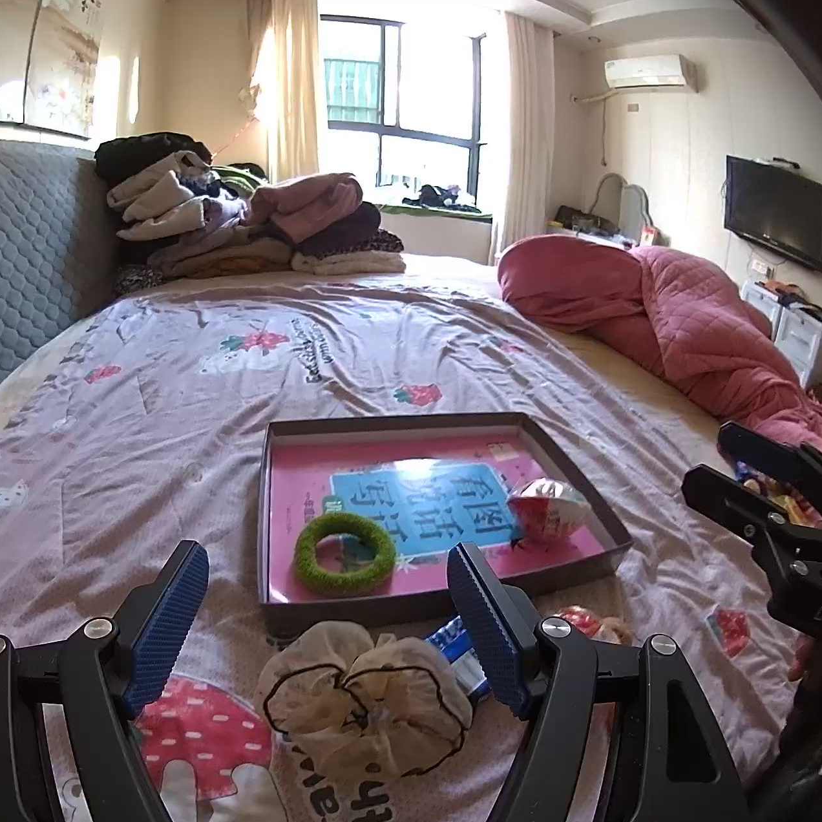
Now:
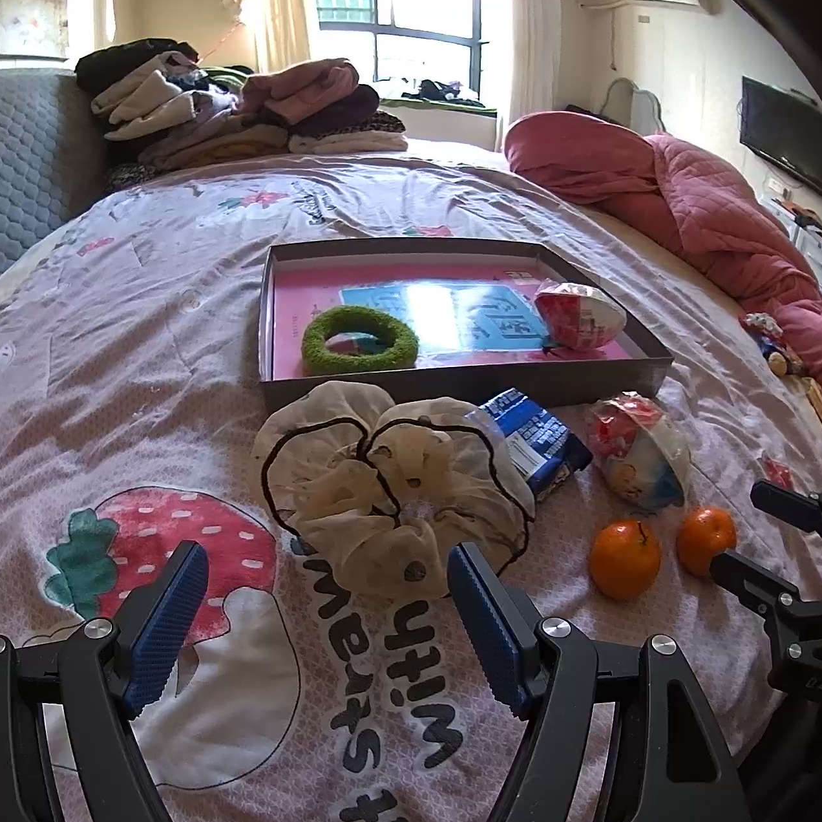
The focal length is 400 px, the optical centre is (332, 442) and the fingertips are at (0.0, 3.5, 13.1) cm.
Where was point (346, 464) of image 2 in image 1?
[327, 690]
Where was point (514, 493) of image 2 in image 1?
[456, 710]
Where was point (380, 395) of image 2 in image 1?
[357, 634]
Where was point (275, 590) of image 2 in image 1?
[271, 768]
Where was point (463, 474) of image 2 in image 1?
[416, 698]
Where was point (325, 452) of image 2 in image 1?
[311, 680]
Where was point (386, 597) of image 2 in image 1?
[352, 777]
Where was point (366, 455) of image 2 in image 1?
[343, 686]
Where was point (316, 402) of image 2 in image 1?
[306, 647]
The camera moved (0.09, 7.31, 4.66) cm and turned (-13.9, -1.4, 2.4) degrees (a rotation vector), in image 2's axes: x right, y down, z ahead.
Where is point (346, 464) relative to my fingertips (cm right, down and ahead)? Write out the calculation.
Match in image 1: (327, 690)
Lens distortion: too large to triangulate
Depth by eye: about 14.9 cm
Right of the camera = (x - centre x) * depth / focal length = (346 - 332) * 14.9 / 400 = 0.5 cm
Down from the camera = (y - centre y) * depth / focal length = (464 - 442) * 14.9 / 400 = 0.8 cm
From the fingertips = (right, down, depth) - fingertips = (0.5, 0.8, 14.9) - (0.0, 3.5, 13.1) = (0.5, -2.7, 1.8) cm
Is that point where the fingertips would close? no
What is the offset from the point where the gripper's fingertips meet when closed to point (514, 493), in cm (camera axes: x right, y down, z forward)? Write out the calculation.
Match in image 1: (456, 710)
Lens distortion: too large to triangulate
Depth by eye: about 15.0 cm
Right of the camera: about 7.4 cm
Down from the camera: about 2.1 cm
From the fingertips = (right, down, depth) - fingertips = (7.4, 2.1, 15.0) - (0.0, 3.5, 13.1) = (7.4, -1.4, 1.9) cm
Is that point where the fingertips would close? no
